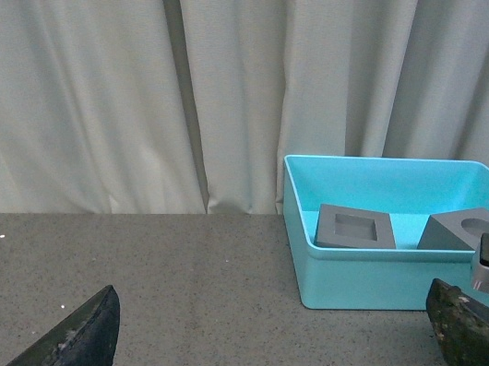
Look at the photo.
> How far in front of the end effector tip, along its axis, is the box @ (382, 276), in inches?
Approx. 9.8 inches
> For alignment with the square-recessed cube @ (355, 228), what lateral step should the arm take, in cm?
14.7 centimetres right
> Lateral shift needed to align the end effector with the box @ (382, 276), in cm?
15.6 centimetres right
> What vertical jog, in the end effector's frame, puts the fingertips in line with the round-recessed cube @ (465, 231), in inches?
6.5 inches down
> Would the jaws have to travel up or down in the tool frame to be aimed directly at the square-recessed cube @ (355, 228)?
Down
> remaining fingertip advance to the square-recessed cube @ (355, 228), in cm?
Approx. 33.1 centimetres
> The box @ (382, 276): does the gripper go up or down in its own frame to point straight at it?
Down
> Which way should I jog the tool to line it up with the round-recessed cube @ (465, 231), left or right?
Right
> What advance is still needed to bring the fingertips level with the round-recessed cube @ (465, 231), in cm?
Approx. 31.1 centimetres
